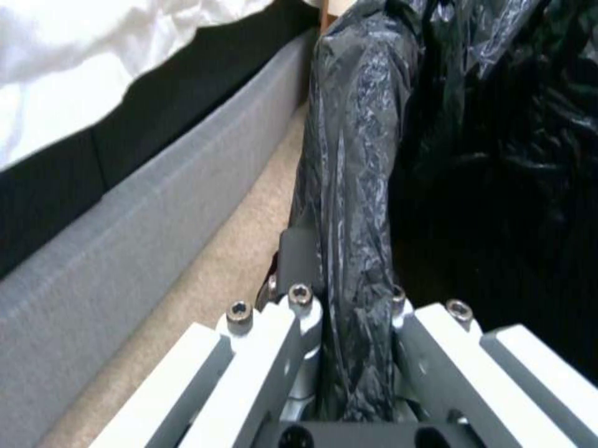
### From the camera, how far is the crinkled black bag at (354,186)? Answer in cm.
10.2 cm

### What depth does the camera see the spot at pixel (253,50) at? Answer in cm.
70.1 cm

### If I'm looking through this camera, how far away is the spot at pixel (177,193)? Answer in cm.
49.3 cm

### What is the depth value of the spot at pixel (172,268)? Answer in cm.
53.7 cm

### Given the spot at pixel (330,214) and the spot at pixel (94,381), return the one farther from the camera.
the spot at pixel (94,381)

